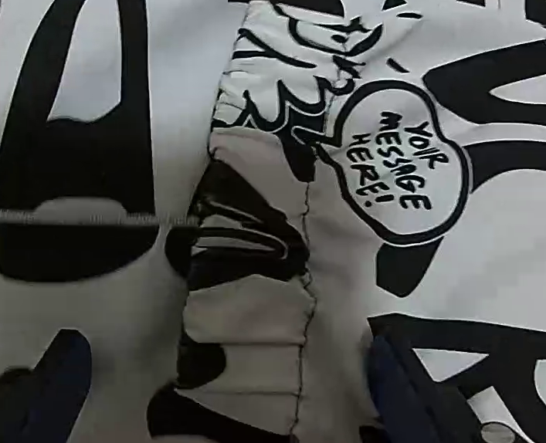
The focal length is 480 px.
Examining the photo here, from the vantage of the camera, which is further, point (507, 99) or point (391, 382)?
point (507, 99)

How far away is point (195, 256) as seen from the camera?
4.47 inches

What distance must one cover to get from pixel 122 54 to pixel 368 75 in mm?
71

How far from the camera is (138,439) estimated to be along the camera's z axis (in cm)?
11.1

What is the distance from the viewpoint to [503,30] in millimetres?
148

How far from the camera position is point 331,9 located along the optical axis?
0.450 feet

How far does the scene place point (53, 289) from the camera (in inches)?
4.35

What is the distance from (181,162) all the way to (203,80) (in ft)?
0.08

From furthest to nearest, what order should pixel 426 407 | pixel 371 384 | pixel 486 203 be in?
pixel 486 203 > pixel 371 384 > pixel 426 407

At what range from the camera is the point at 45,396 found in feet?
0.27

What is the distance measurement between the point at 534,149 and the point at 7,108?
0.16 metres

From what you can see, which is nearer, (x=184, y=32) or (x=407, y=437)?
(x=407, y=437)

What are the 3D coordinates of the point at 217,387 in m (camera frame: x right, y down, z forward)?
(-0.013, 0.041, 0.111)

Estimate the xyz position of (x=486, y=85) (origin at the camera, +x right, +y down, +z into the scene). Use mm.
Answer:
(71, -44, 141)

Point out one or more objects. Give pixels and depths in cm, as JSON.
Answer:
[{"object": "large white jacket", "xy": [42, 126], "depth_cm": 11.3}, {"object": "gathered cuff", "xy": [249, 334], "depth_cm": 11.2}]

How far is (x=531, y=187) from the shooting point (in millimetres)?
134

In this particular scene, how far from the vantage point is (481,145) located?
0.442 ft

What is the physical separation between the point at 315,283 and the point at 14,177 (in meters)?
0.08
